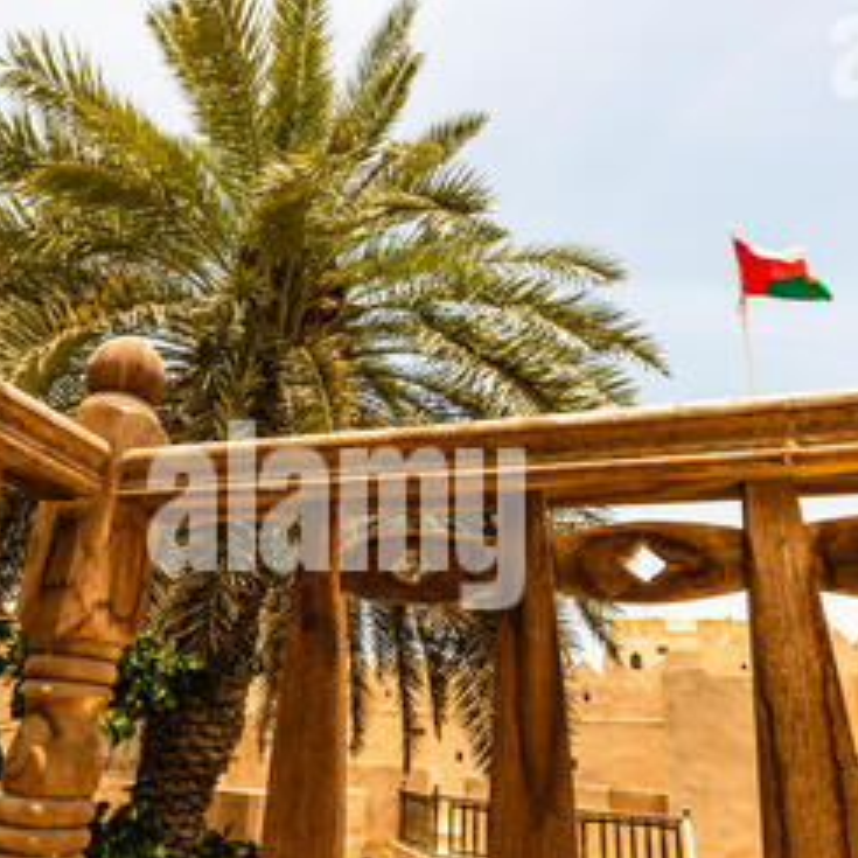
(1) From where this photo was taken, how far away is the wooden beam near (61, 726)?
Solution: Maybe 1.303 m.
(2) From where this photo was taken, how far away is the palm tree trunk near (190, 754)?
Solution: Maybe 3.806 m.
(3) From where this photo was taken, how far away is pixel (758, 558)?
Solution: Maybe 1.162 m.
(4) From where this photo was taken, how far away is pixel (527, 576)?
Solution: Maybe 1.197 m.
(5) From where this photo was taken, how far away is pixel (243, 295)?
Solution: Maybe 3.900 m.
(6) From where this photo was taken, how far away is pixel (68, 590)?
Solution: Maybe 1.321 m.
